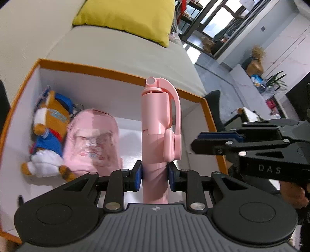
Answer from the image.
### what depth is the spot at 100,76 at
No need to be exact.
Approx. 0.19m

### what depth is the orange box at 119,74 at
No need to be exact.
Approx. 0.20m

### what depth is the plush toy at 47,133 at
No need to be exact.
Approx. 0.15m

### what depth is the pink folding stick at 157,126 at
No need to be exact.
Approx. 0.14m

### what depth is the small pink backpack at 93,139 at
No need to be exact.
Approx. 0.21m

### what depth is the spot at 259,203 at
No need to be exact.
Approx. 0.05m

